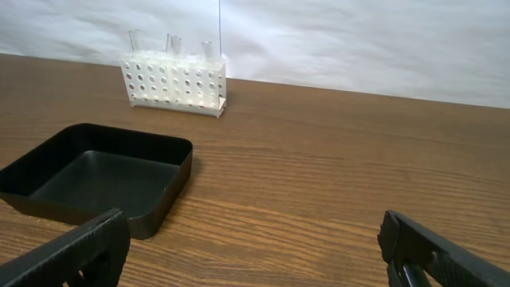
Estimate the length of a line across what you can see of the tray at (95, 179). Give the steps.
Real size ≈ 18.8 cm
Edges: (10, 165), (180, 191)
Size in pixels = √((180 - 10)² + (191 - 165)²) = 172 px
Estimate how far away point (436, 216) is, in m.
0.307
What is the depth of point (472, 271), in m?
0.060
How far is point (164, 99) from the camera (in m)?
0.457
